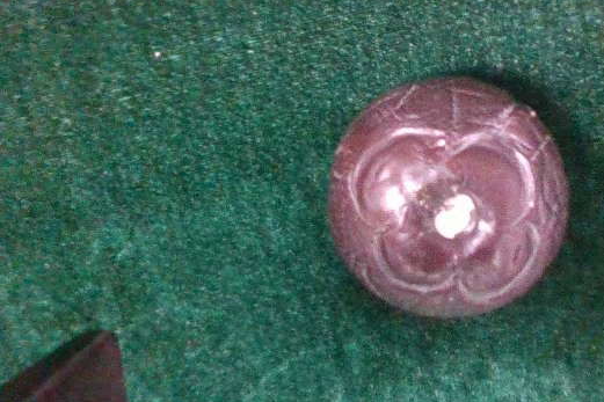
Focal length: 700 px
pre-approach end effector alignment for the ball at (449,199) - 12 mm to the right; 17 mm up.
forward reach from fingertips to the ball at (449,199) - 38 mm.
